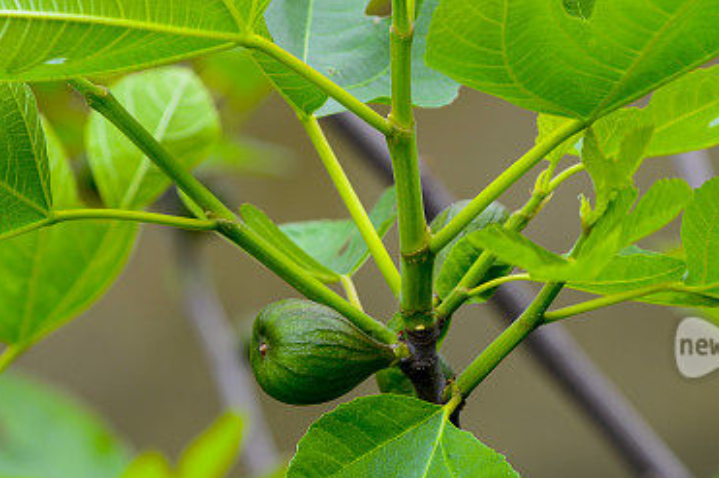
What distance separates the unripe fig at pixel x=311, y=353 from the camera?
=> about 36.0 cm
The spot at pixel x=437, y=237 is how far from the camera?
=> about 36.3 cm
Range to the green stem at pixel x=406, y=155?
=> about 35.8 cm
